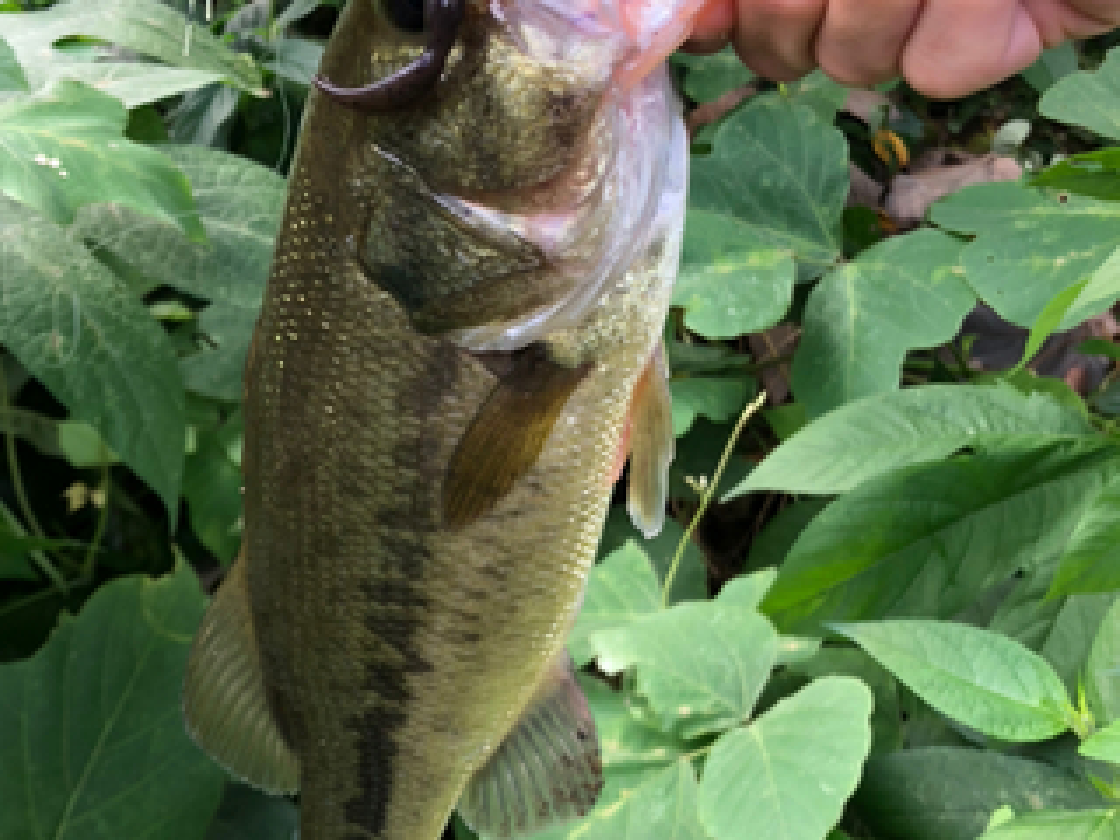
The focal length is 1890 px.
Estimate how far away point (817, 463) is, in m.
0.584
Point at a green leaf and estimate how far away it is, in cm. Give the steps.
Location: (908, 435)
Edges: (729, 495), (1072, 397)
Apparent span = sqrt((1072 - 729)^2 + (495 - 397)^2) = 357 px
Physical span: about 11.1 cm
Depth = focal length * physical span / apparent span = 1890 * 11.1 / 357 = 58.8 cm
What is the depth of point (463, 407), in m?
0.451
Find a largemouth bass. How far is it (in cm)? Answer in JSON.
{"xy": [460, 400], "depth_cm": 45.1}
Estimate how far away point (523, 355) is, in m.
0.443
